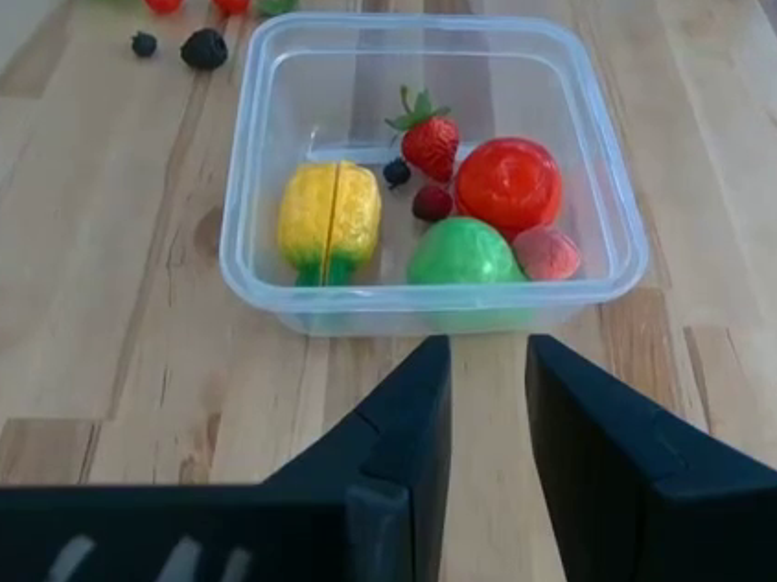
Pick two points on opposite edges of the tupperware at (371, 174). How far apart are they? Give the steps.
Actual span ≈ 16.6 cm
Endpoints: (231, 174), (626, 174)
Apparent span = 626 - 231 = 395 px
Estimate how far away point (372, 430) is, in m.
0.070
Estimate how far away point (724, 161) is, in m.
0.362
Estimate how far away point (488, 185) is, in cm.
28.3
